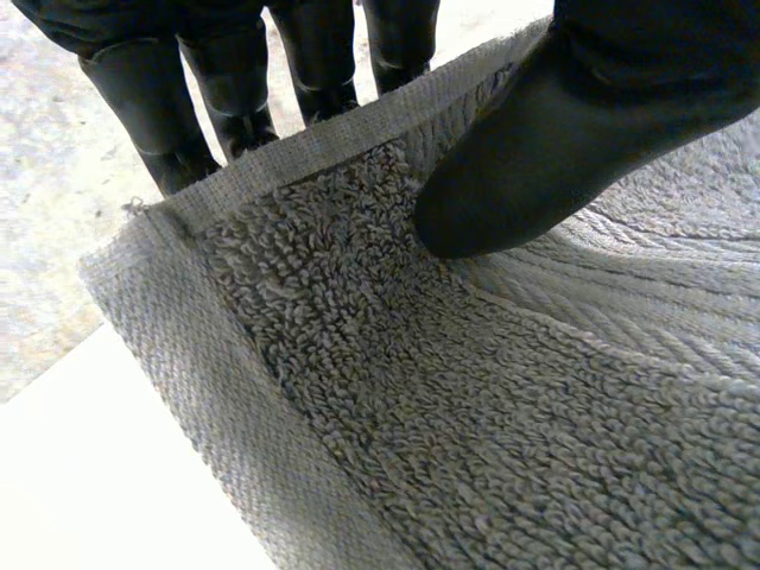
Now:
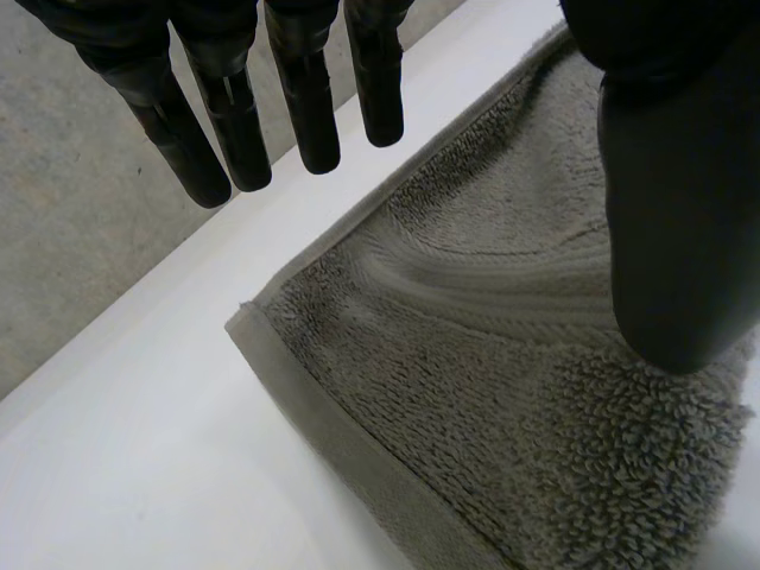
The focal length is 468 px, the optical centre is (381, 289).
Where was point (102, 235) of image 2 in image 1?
[51, 285]
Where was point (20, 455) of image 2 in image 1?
out of view
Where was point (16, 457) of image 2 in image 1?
out of view
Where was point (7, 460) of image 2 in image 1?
out of view
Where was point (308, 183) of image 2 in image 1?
hidden
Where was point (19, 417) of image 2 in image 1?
out of view
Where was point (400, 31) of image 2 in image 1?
hidden
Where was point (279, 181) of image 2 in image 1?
hidden
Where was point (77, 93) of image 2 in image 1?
[30, 128]
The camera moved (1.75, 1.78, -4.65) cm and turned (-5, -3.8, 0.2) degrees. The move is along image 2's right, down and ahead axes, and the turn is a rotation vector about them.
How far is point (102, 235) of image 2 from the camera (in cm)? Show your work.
Match in image 1: (51, 285)
Lens distortion: small
Without the rotation = (51, 285) rotated by (5, 3.8, -0.2) degrees = (94, 246)
Disparity in y = 246 - 235 = 11 px
Pixels from centre = 246 - 289 = -43 px
Depth = (focal length * move down - pixels from centre * move ahead) / disparity = (468 * 1.78 - (-43) * (-4.65)) / 11 = (833.04 - 199.95) / 11 = 633.09 / 11 = 57.6 cm
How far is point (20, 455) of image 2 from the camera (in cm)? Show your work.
Match in image 1: out of view, so can't triangulate
Depth ~ 39.7 cm
